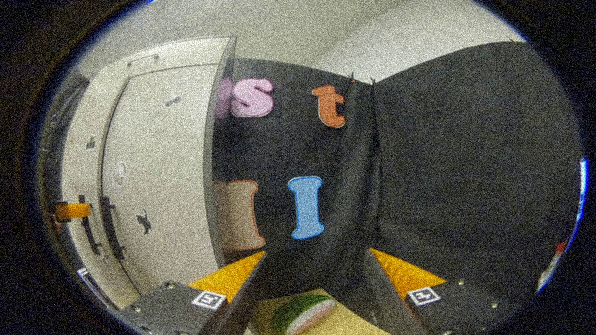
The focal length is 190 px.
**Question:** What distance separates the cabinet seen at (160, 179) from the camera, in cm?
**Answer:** 26.3 centimetres.

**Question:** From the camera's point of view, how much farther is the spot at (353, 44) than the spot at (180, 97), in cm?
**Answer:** 106.4 centimetres.

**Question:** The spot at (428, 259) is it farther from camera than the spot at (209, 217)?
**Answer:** Yes.

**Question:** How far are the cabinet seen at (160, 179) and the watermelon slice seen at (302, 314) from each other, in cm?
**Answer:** 62.8 centimetres.

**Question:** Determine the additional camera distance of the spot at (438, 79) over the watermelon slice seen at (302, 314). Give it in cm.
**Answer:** 15.3 centimetres.

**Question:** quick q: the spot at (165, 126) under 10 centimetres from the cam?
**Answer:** No.

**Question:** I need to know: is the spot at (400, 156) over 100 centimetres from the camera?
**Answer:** No.

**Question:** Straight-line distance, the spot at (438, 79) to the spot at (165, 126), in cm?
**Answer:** 104.5 centimetres.

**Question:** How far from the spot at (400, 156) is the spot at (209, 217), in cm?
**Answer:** 84.8 centimetres.

